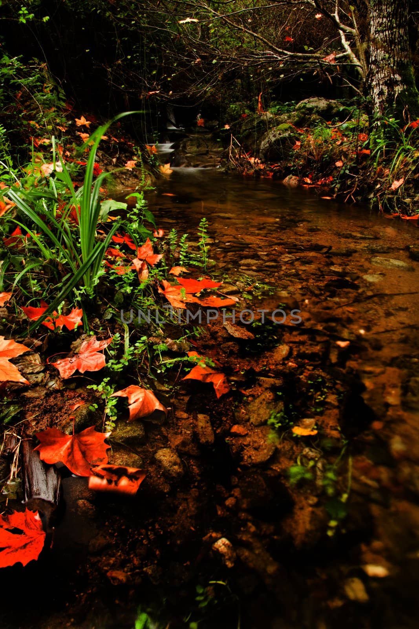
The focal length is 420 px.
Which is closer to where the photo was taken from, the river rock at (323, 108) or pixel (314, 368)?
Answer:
Pixel (314, 368)
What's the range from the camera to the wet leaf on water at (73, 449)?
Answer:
0.923 m
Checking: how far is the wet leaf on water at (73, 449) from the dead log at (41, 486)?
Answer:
0.094 m
